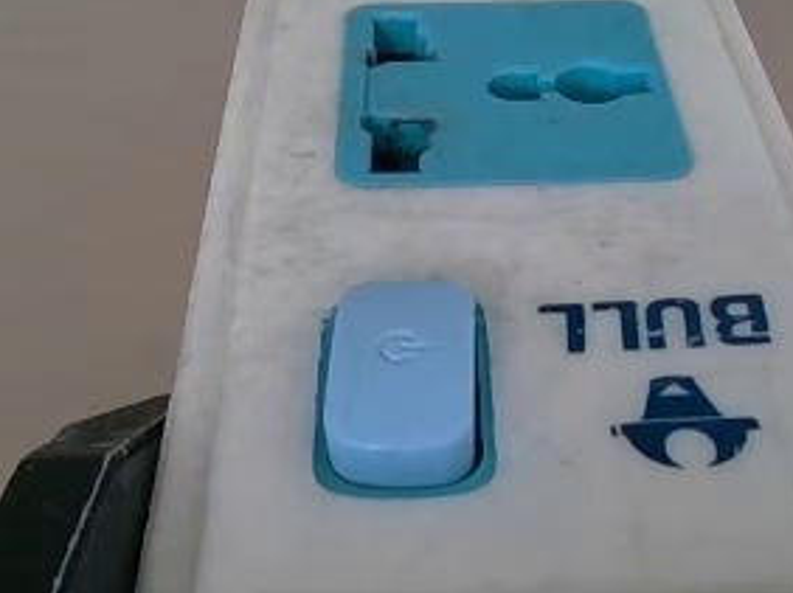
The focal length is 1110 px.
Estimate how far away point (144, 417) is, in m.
0.09
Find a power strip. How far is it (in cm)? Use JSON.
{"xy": [549, 487], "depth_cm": 7.3}
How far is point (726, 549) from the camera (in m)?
0.07
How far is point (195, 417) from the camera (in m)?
0.08
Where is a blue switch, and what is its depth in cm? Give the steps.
Location: (400, 383)
Opposite edges: (324, 385), (476, 385)
Apparent size = 476 - 324 = 152 px
Physical size ≈ 1.0 cm
Distance = focal length * physical size / apparent size = 1110 * 1.0 / 152 = 7.3 cm
